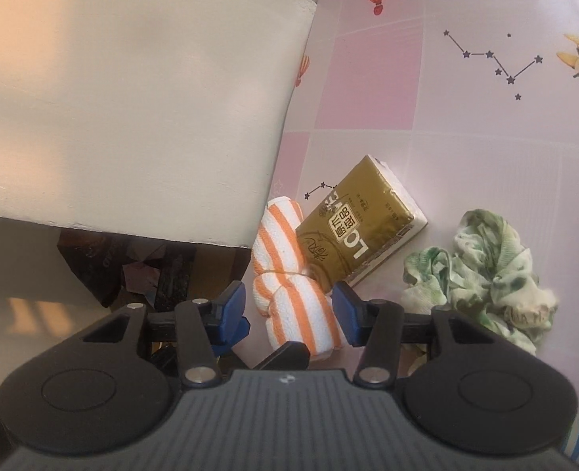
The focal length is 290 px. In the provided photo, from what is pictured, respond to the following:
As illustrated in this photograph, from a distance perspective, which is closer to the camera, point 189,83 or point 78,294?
point 189,83

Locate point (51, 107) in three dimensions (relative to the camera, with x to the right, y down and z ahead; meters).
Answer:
(-0.175, -0.091, 0.148)

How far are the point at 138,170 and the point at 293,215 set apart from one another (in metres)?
0.130

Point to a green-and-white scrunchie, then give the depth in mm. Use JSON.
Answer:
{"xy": [489, 270], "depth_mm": 112}

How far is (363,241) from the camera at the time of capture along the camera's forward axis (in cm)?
16.3

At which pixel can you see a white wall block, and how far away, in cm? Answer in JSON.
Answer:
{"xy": [125, 103], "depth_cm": 18.7}

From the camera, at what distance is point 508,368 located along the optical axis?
0.051m

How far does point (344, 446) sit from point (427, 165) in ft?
0.551

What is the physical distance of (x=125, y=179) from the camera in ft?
0.680

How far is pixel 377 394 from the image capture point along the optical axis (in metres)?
0.053

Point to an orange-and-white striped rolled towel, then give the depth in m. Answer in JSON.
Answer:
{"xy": [291, 294], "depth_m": 0.178}

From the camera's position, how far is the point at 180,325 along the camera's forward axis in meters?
0.078

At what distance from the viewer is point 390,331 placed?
0.250ft

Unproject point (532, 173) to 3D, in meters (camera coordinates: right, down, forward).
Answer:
(0.130, -0.031, 0.115)

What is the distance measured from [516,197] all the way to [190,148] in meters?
0.242

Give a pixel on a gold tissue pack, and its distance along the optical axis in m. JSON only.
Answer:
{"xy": [358, 230], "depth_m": 0.166}

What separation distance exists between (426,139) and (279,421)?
179 mm

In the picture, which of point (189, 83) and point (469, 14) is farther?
point (189, 83)

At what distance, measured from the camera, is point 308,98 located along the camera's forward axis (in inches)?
10.08

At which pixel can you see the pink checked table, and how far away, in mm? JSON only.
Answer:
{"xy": [481, 143], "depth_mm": 139}

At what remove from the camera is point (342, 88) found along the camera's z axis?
0.226m

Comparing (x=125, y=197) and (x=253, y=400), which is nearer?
(x=253, y=400)
